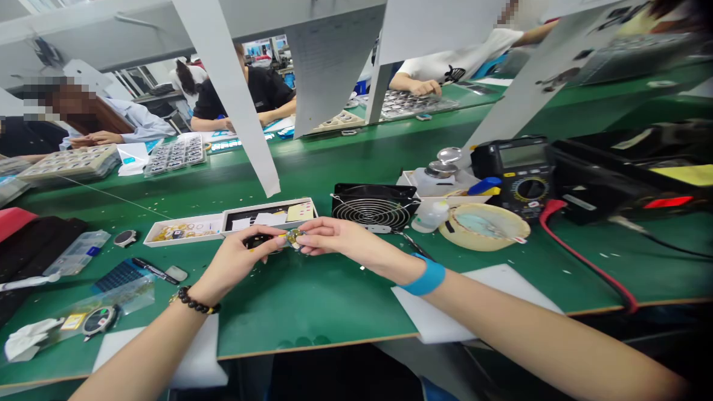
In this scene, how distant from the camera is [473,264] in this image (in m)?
0.385

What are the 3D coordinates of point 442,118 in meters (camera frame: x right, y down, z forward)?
(0.290, -0.405, 0.860)

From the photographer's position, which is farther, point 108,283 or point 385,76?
point 385,76

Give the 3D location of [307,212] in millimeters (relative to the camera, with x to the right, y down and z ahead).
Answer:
(-99, 35, 392)

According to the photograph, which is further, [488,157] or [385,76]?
[385,76]

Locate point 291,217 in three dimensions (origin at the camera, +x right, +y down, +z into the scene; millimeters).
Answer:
(-134, 50, 389)

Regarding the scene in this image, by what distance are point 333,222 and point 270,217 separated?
16.9cm

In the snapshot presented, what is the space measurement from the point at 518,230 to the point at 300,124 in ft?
1.483

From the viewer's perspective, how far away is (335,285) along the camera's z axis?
1.028 ft

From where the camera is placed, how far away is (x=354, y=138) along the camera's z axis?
77.6 cm

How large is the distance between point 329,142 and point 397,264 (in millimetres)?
641

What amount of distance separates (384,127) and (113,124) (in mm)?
1225

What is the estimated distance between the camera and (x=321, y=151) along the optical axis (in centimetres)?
73.5

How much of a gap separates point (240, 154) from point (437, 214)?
2.128 feet

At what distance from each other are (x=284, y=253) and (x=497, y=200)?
15.08 inches

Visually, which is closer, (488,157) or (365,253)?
(365,253)

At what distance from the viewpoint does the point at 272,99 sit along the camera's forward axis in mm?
809

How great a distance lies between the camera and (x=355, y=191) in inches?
13.42

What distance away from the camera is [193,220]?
0.344m

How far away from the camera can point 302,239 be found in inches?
10.42

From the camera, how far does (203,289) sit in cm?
18.7
